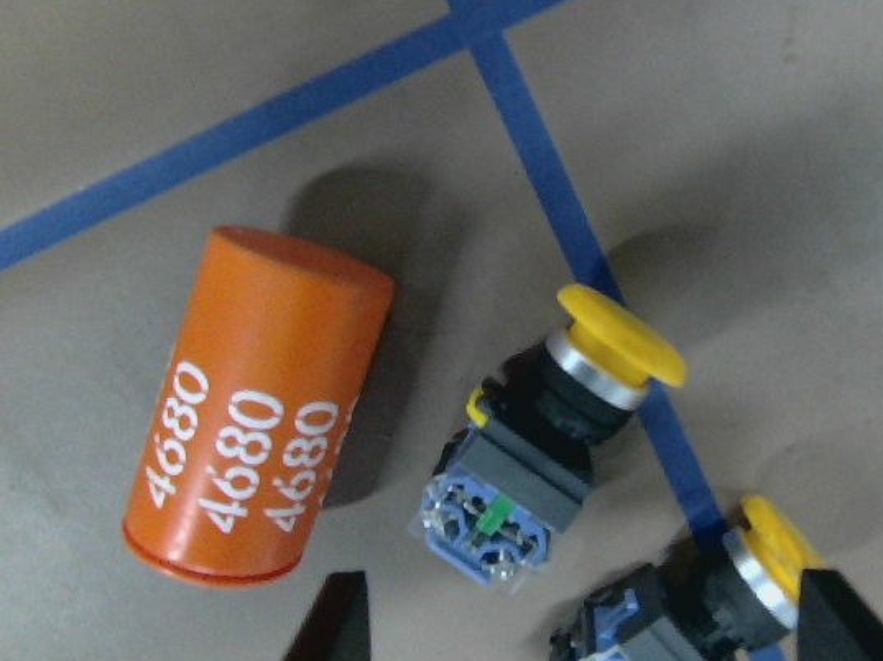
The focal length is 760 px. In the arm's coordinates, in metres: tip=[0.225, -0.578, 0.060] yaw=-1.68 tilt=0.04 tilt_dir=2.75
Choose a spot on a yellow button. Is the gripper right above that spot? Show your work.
Yellow button: pixel (551, 434)
Going straight down, the gripper lands at: (581, 528)
Error right in the image ≈ -0.007 m
Error up in the image ≈ 0.023 m
Image right, in the arm's axes = (cos(yaw), sin(yaw)) = (cos(-1.68), sin(-1.68)) = (-0.109, -0.994)
Image up, in the arm's axes = (-sin(yaw), cos(yaw)) = (0.994, -0.109)
Move = error right × image right + error up × image up = -0.007 × (-0.109, -0.994) + 0.023 × (0.994, -0.109) = (0.024, 0.004) m
Goal = tip + move = (0.225, -0.578) + (0.024, 0.004) = (0.249, -0.574) m
Distance to move = √(0.024² + 0.004²) = 0.024 m
Lined up (within 0.02 m)? 0.024 ≥ 0.02, so no
